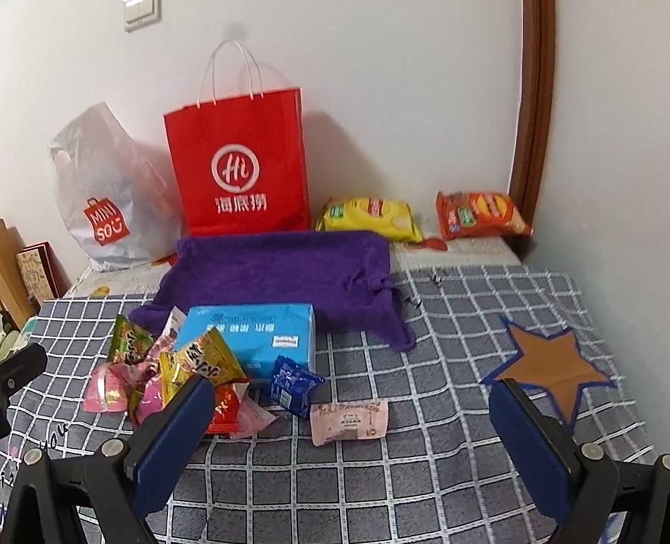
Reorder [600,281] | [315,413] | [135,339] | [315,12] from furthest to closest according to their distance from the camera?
[315,12]
[600,281]
[135,339]
[315,413]

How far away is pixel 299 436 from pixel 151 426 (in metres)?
0.25

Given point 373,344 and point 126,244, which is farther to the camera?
point 126,244

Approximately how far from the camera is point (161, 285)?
1.476 ft

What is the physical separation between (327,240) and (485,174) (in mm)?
397

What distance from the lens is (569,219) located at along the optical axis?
0.51m

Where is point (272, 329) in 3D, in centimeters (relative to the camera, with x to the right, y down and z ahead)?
(-6.7, 6.0, 33.9)

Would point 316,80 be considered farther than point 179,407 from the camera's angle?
Yes

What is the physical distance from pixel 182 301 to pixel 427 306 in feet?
1.18

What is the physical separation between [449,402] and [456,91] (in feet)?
1.89

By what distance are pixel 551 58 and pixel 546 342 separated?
558mm

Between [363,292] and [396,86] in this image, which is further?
[396,86]

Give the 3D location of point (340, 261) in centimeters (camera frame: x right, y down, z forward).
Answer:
(1.0, -1.7, 53.5)

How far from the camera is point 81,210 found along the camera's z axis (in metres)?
0.49

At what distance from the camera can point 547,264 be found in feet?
1.97

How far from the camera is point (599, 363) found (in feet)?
1.05

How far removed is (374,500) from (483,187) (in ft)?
2.17

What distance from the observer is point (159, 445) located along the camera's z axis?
0.226 ft

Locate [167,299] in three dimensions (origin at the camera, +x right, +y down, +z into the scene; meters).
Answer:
(-0.248, 0.038, 0.441)

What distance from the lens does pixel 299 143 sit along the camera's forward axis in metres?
0.49

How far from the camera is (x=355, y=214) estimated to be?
59.5cm

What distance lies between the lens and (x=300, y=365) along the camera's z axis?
1.015 feet

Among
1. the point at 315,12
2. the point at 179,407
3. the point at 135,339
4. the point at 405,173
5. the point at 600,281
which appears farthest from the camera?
the point at 405,173
